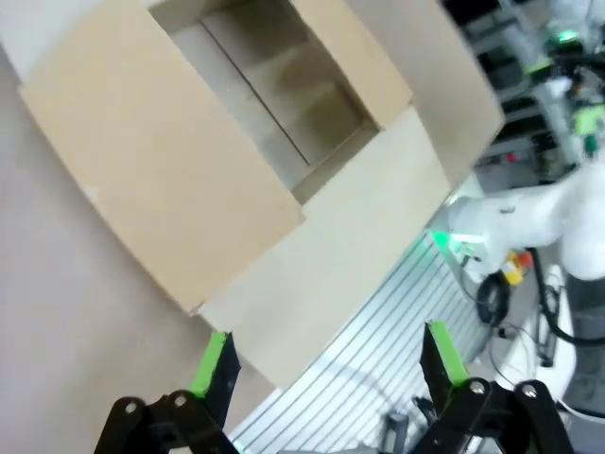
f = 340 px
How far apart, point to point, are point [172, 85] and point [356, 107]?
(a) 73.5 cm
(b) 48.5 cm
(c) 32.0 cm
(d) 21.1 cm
c
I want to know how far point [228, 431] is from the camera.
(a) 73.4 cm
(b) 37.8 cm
b
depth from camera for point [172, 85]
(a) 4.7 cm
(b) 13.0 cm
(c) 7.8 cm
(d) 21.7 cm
d
